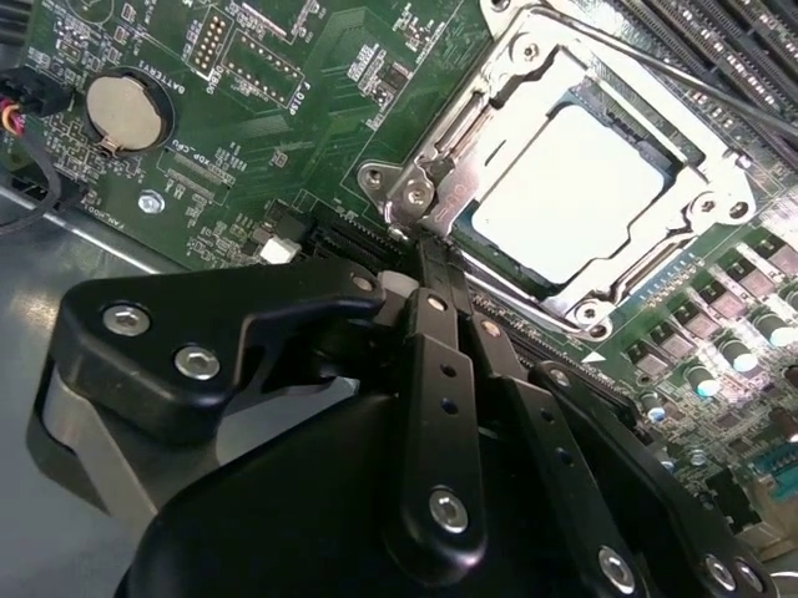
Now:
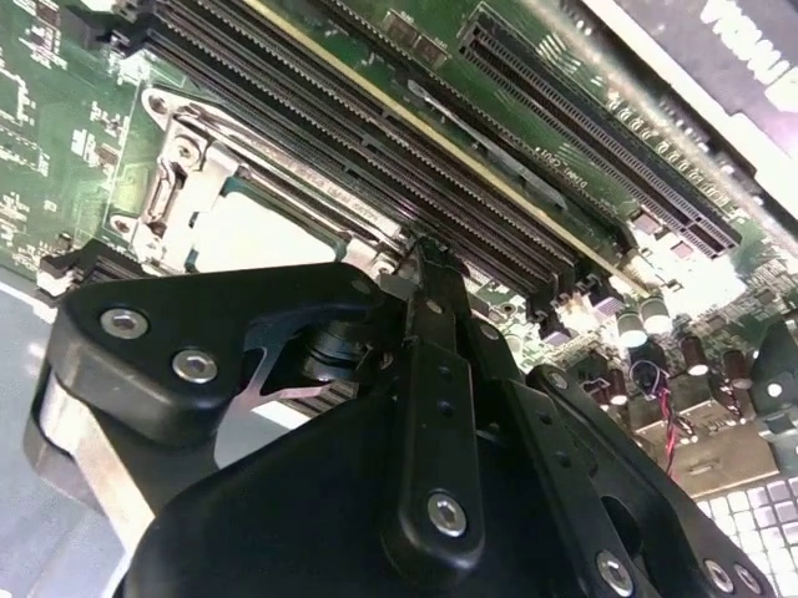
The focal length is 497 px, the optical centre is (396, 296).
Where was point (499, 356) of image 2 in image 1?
on the gripper
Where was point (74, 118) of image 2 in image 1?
[370, 29]
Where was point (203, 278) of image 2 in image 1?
on the gripper
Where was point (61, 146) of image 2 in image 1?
[334, 69]
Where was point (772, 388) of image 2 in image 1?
out of view
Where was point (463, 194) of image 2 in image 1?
out of view
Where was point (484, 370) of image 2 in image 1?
on the gripper
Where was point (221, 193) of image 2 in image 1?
[549, 112]
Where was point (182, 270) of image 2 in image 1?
[452, 227]
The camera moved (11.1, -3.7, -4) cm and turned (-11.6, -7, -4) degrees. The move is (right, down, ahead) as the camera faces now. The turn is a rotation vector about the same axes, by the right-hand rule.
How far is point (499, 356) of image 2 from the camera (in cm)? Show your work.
Same point in image 1: it moves with the camera, so can't triangulate
Estimated depth ≈ 11.4 cm
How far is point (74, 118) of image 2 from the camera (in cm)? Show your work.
Same point in image 1: (370, 29)
Lens distortion: small
Corrected for the turn = (370, 29) rotated by (11.6, 7, 4) degrees = (457, -119)
Disparity in x = 457 - 74 = 383 px
Pixels from centre = 457 - 396 = 61 px
Depth = (focal length × move right - pixels from centre × move ahead) / disparity = (497 × 11.1 - 61 × (-4)) / 383 = (5516.7 - (-244)) / 383 = 5760.7 / 383 = 15.0 cm
